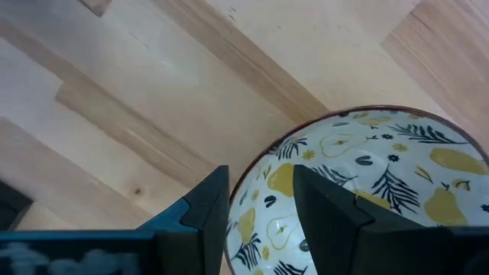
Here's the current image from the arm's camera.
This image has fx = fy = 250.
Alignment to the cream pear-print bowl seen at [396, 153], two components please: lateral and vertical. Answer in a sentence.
To line the gripper up with the cream pear-print bowl, it should move 2.8 inches right and 0.0 inches up.
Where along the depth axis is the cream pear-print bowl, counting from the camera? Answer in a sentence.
Measured from the camera, the cream pear-print bowl is 5.2 inches away.
